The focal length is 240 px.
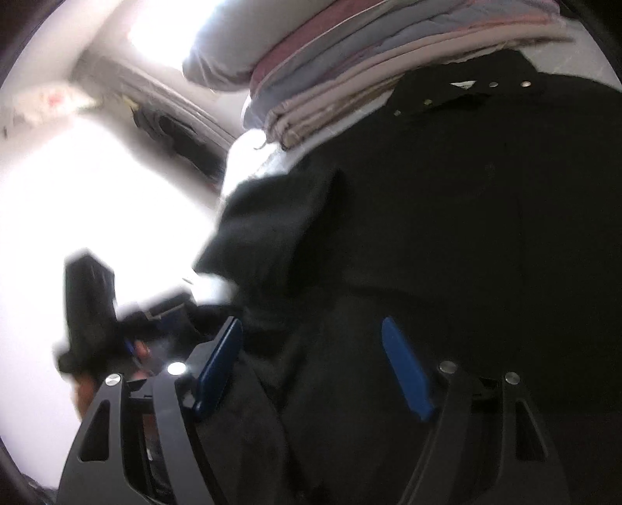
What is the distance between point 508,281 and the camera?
0.449ft

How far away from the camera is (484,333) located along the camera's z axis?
135 millimetres

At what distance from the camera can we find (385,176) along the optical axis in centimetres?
28.3

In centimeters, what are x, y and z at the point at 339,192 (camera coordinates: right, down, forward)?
(3.7, -9.9, 32.5)

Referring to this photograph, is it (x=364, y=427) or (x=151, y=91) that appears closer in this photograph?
(x=364, y=427)

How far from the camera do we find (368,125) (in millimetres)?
363

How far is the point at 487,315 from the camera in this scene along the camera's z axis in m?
0.14

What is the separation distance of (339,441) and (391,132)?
396 millimetres

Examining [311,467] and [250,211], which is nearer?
[311,467]

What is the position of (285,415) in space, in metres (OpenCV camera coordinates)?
(-0.028, 0.150, 0.202)

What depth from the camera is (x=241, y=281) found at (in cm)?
36.3

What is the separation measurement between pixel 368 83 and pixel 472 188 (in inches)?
15.80

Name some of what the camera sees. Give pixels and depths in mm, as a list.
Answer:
- coat (467, 233): 180 mm

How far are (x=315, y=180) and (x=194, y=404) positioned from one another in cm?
36.3

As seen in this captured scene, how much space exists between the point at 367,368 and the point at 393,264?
9.8 cm

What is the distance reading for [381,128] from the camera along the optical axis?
1.106 ft

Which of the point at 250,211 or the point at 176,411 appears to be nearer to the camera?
the point at 176,411

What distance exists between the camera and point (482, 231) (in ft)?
0.56
